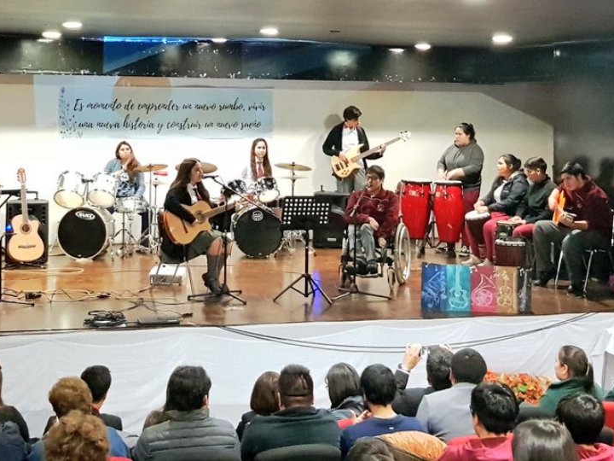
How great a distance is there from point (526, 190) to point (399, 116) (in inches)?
119

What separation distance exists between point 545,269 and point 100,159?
552 centimetres

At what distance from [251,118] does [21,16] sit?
10.9 feet

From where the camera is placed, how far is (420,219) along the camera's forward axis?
9.07 meters

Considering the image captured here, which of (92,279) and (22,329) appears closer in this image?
(22,329)

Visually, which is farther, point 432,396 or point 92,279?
point 92,279

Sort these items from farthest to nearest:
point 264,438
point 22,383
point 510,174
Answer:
1. point 510,174
2. point 22,383
3. point 264,438

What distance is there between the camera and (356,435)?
3.17 m

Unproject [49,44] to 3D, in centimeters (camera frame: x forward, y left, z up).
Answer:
(942, 307, 221)

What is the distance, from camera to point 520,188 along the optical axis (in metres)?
8.07

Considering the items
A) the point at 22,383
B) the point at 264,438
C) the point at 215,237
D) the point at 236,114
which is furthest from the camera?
the point at 236,114

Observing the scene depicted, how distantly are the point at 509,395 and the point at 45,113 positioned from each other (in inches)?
319

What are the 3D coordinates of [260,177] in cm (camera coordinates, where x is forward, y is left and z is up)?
(974, 57, 65)

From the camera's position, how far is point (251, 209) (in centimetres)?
809

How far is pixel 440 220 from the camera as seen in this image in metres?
9.04

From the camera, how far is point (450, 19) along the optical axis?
772 cm

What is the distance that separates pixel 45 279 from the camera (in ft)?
24.8

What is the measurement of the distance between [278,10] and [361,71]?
3039 millimetres

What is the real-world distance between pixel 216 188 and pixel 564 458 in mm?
8111

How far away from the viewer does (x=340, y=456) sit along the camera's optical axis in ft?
10.1

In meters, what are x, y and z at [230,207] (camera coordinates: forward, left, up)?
(6.64, 0.64, 0.19)

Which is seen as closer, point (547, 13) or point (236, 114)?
point (547, 13)

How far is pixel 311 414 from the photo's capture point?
3229 millimetres
